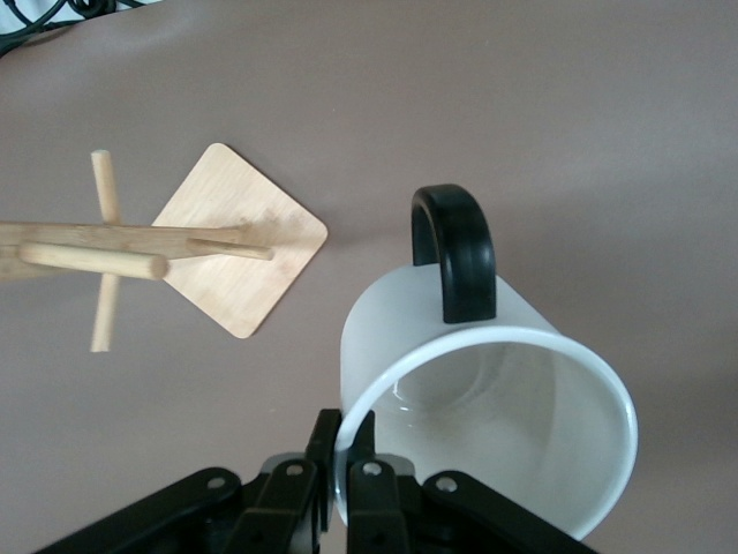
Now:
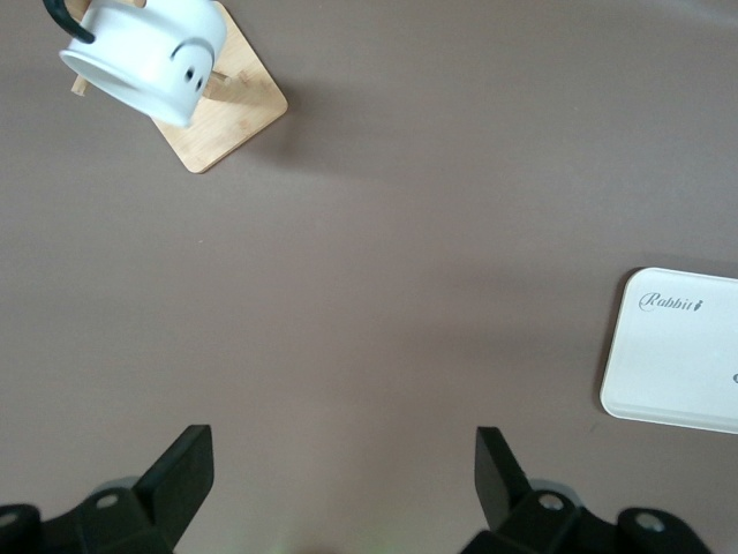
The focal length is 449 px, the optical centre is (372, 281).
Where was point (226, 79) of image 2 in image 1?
[251, 223]
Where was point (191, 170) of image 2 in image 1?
[240, 336]
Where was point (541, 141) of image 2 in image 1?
[635, 178]
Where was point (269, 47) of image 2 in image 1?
[288, 173]
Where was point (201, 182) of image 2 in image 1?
[254, 346]
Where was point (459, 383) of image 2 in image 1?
hidden
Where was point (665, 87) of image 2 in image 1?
out of view
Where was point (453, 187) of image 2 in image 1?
[547, 263]
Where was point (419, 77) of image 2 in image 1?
[469, 152]
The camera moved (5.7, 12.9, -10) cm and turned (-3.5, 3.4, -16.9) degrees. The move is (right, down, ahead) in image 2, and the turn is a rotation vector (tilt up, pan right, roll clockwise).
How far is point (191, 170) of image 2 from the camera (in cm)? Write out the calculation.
In image 1: (240, 336)
Lens distortion: small
Corrected for the turn = (240, 336) rotated by (3.5, -3.4, 16.9) degrees = (205, 264)
Disparity in y = 264 - 170 = 94 px
Pixels from centre = 264 - 281 = -17 px
Depth = (focal length × move down - pixels from centre × move ahead) / disparity = (449 × 12.9 - (-17) × (-10)) / 94 = (5792.1 - 170) / 94 = 5622.1 / 94 = 59.8 cm
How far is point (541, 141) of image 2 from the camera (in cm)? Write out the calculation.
In image 1: (635, 178)
Lens distortion: small
Corrected for the turn = (635, 178) rotated by (3.5, -3.4, 16.9) degrees = (625, 229)
Disparity in y = 229 - 141 = 88 px
Pixels from centre = 229 - 281 = -52 px
Depth = (focal length × move down - pixels from centre × move ahead) / disparity = (449 × 12.9 - (-52) × (-10)) / 88 = (5792.1 - 520) / 88 = 5272.1 / 88 = 59.9 cm
